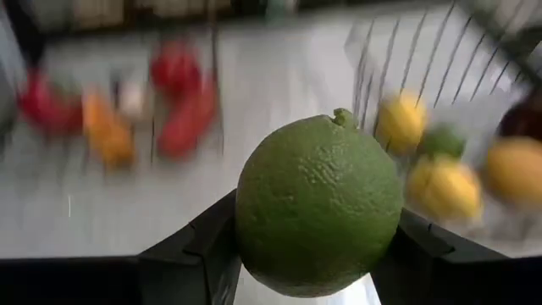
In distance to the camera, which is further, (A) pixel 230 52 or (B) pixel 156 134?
(A) pixel 230 52

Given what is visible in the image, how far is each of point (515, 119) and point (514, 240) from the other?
0.14m

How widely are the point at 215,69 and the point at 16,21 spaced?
1.013 ft

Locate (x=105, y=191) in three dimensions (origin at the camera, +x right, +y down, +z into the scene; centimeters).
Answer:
(-20.5, 4.7, 33.2)

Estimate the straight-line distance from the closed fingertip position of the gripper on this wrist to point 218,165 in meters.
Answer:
0.25

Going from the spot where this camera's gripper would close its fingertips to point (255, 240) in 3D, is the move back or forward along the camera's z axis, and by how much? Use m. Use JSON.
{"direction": "back", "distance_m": 0.037}

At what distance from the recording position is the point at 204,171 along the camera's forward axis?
1.119ft

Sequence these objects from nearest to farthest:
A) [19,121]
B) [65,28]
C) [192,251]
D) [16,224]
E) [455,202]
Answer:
[192,251], [455,202], [16,224], [19,121], [65,28]

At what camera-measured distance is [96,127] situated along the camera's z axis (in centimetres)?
33.0

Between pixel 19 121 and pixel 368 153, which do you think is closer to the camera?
pixel 368 153

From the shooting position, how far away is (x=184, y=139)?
348mm

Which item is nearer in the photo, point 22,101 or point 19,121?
point 22,101

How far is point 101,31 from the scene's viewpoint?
472mm

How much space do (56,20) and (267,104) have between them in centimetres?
41.1

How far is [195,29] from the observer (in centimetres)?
49.8

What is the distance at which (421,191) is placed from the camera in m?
0.29

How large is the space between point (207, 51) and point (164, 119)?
163 millimetres

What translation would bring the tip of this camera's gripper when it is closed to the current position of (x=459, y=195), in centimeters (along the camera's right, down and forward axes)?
(17.2, 2.2, 15.6)

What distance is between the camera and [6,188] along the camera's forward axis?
341 millimetres

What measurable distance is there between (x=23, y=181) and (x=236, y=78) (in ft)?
1.04

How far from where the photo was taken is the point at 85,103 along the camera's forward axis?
34.7 centimetres

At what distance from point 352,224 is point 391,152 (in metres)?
0.30

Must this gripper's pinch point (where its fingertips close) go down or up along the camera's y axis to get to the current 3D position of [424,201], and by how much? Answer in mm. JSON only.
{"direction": "down", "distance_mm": 31}

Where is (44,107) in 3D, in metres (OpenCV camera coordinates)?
(-0.280, -0.057, 0.331)

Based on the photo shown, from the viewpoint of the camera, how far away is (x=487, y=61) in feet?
1.38

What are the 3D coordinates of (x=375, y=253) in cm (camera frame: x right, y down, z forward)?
(2.7, 2.6, 7.1)

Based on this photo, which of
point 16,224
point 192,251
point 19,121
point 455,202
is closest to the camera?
point 192,251
